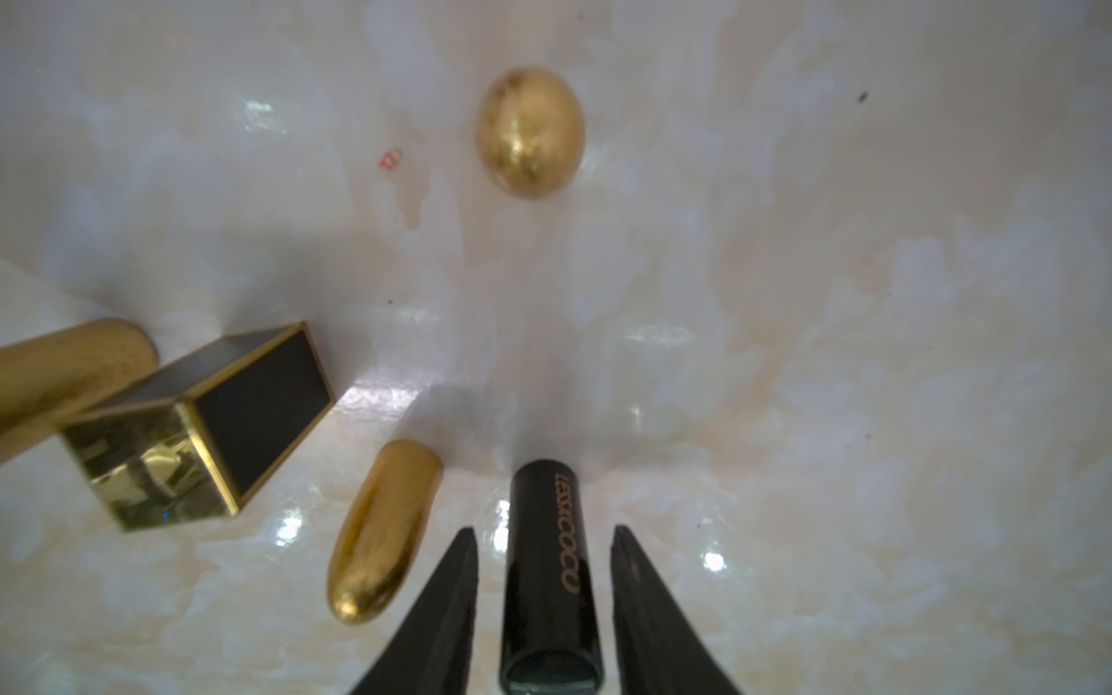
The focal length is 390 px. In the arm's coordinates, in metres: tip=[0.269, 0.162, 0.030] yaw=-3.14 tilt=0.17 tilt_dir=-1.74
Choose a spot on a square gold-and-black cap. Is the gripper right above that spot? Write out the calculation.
Square gold-and-black cap: at (199, 421)
Where the gripper would land: (545, 555)
Error right in the image: about -0.059 m
Error up in the image: about 0.043 m
Image right, in the arm's axes = (cos(yaw), sin(yaw)) = (cos(-3.14), sin(-3.14)) = (-1.000, -0.002)
Image up, in the arm's axes = (-sin(yaw), cos(yaw)) = (0.002, -1.000)
Move = error right * image right + error up * image up = -0.059 * (-1.000, -0.002) + 0.043 * (0.002, -1.000) = (0.059, -0.043) m
Target = tip + move = (0.269, 0.162) + (0.059, -0.043) = (0.328, 0.119) m
Distance to move = sqrt(0.059^2 + (-0.043)^2) = 0.073 m
Lined up (within 0.02 m)? 0.073 >= 0.02, so no
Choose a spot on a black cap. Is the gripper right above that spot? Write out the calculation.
Black cap: at (547, 560)
Where the gripper would land: (545, 555)
Error right in the image: about 0.000 m
Error up in the image: about 0.008 m
Image right, in the arm's axes = (cos(yaw), sin(yaw)) = (cos(-3.14), sin(-3.14)) = (-1.000, -0.002)
Image up, in the arm's axes = (-sin(yaw), cos(yaw)) = (0.002, -1.000)
Move = error right * image right + error up * image up = 0.000 * (-1.000, -0.002) + 0.008 * (0.002, -1.000) = (0.000, -0.008) m
Target = tip + move = (0.269, 0.162) + (0.000, -0.008) = (0.269, 0.154) m
Distance to move = sqrt(0.000^2 + (-0.008)^2) = 0.008 m
Lined up (within 0.02 m)? 0.008 < 0.02, so yes
